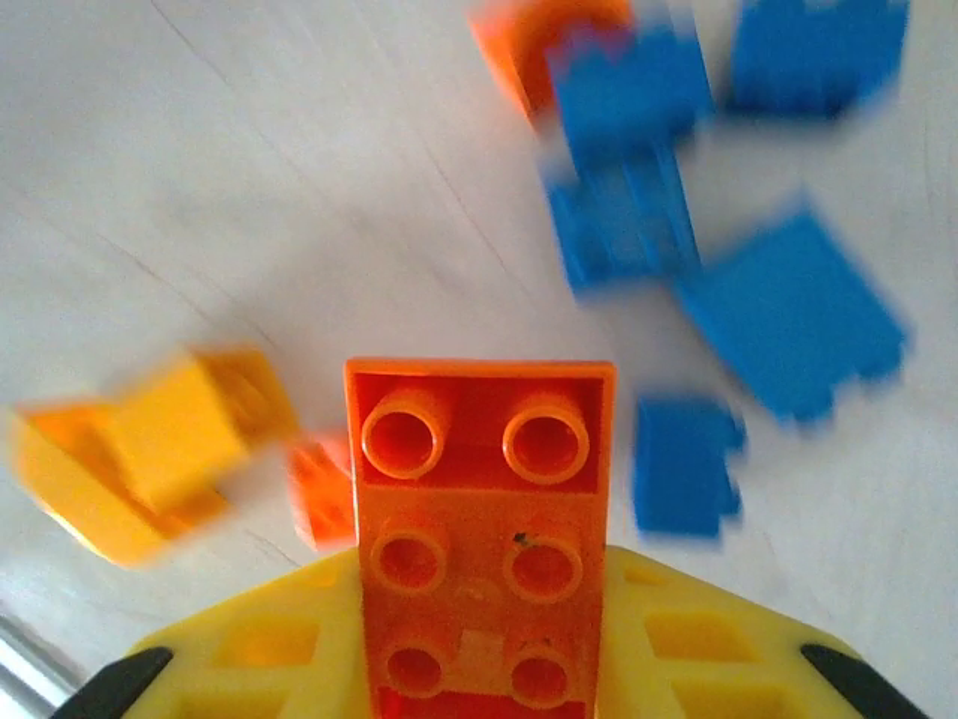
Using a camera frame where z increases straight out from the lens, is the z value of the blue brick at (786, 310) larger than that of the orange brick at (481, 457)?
yes
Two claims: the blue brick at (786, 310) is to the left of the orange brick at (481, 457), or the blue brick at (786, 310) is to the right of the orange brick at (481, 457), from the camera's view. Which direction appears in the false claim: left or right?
left
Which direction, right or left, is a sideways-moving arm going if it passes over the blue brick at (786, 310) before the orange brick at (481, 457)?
left
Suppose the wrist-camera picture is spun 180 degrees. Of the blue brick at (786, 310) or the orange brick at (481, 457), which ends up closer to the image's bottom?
the blue brick
